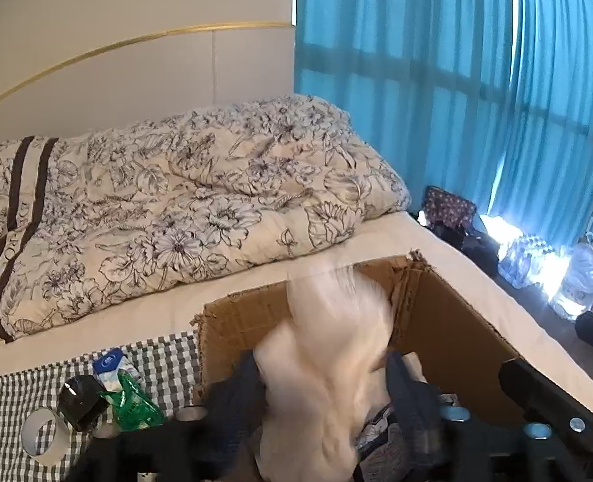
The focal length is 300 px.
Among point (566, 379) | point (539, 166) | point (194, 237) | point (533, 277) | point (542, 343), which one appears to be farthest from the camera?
point (539, 166)

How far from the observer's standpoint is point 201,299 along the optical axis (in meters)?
0.480

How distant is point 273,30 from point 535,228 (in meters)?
2.050

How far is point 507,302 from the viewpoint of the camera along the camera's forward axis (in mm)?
420

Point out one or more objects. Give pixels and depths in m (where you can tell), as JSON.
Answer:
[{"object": "open cardboard box", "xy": [454, 303], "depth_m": 0.242}, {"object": "blurred cream cloth", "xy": [328, 376]}]

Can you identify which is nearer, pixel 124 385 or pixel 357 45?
pixel 124 385

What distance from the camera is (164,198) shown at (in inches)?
25.79

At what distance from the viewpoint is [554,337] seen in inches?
40.74

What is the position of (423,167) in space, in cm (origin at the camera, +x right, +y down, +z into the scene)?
(77.9, -47.8, 171.7)

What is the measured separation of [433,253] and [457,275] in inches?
2.97

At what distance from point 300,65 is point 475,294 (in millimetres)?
1200

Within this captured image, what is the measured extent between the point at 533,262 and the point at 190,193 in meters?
1.683

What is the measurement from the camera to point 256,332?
0.891 ft

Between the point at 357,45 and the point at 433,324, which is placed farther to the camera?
the point at 357,45

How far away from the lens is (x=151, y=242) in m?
0.489

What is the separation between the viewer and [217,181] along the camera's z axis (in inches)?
25.00

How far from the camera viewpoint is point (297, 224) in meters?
0.533

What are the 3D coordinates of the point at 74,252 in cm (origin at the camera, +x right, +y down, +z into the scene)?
(-46.3, 0.6, 49.7)
